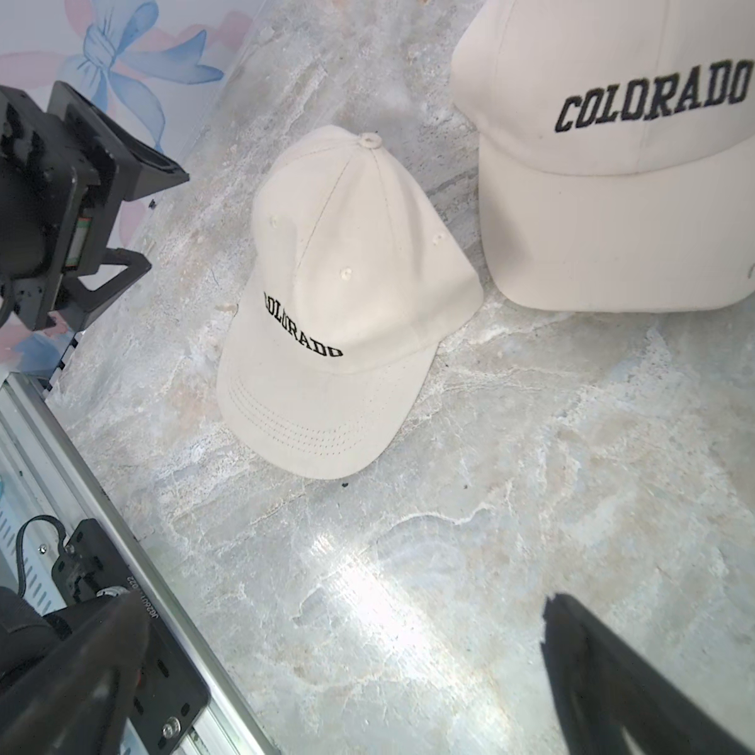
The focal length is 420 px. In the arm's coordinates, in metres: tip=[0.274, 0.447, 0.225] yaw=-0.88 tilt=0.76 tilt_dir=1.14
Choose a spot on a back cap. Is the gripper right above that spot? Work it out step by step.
Back cap: at (624, 164)
Spot straight below the gripper: (469, 522)
Offset right in the picture ≈ 0.101 m
Offset up in the picture ≈ 0.193 m
Picture right, in the arm's axes = (cos(yaw), sin(yaw)) = (cos(-0.88), sin(-0.88)) = (0.637, -0.771)
Picture up, in the arm's axes = (-sin(yaw), cos(yaw)) = (0.771, 0.637)
Move = offset right × picture right + offset up × picture up = 0.101 × (0.637, -0.771) + 0.193 × (0.771, 0.637) = (0.213, 0.045) m
New position = tip + move = (0.274, 0.447) + (0.213, 0.045) = (0.487, 0.492) m
Distance to move = √(0.213² + 0.045²) = 0.218 m
Lined up (within 0.02 m)? 0.218 ≥ 0.02, so no
